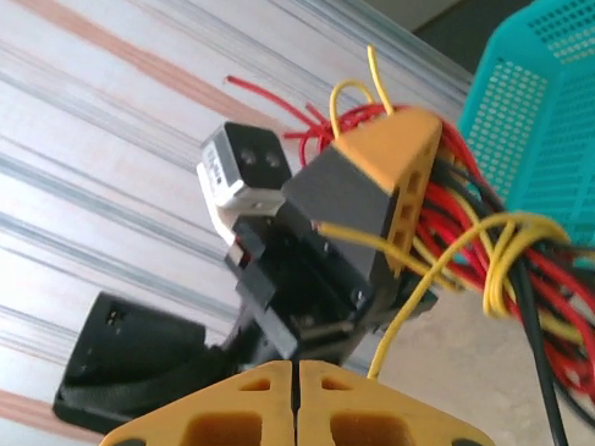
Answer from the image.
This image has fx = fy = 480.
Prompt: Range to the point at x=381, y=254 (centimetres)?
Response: The point at x=381, y=254 lies at roughly 18.5 centimetres from the camera.

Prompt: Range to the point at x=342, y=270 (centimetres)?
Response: The point at x=342, y=270 lies at roughly 20.1 centimetres from the camera.

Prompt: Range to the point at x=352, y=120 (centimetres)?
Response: The point at x=352, y=120 lies at roughly 21.7 centimetres from the camera.

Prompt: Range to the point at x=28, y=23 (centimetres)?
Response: The point at x=28, y=23 lies at roughly 66.9 centimetres from the camera.

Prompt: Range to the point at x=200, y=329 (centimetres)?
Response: The point at x=200, y=329 lies at roughly 25.4 centimetres from the camera.

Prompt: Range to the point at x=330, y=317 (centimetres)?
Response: The point at x=330, y=317 lies at roughly 19.8 centimetres from the camera.

